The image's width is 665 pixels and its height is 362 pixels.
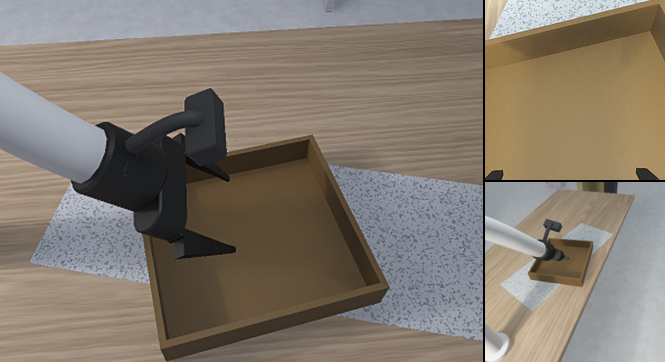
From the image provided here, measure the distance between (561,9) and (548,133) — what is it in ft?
0.56

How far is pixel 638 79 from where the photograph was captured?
23.9 centimetres

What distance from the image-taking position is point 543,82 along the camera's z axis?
9.73 inches

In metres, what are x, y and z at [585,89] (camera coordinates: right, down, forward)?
(0.011, -0.001, 0.240)

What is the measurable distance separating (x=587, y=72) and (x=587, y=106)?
0.04 meters

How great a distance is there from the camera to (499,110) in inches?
9.34

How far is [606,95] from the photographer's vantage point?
23.4 cm

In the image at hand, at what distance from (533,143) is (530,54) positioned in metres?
0.10

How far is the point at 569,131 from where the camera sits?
0.22 meters

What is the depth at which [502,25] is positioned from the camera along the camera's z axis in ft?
0.97

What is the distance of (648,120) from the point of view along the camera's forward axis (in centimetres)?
21.9

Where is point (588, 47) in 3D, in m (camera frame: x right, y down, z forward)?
(0.016, -0.050, 0.263)

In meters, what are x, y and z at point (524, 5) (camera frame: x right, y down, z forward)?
(-0.071, -0.119, 0.307)

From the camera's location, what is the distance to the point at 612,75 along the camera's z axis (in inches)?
9.61

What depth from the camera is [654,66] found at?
0.24m
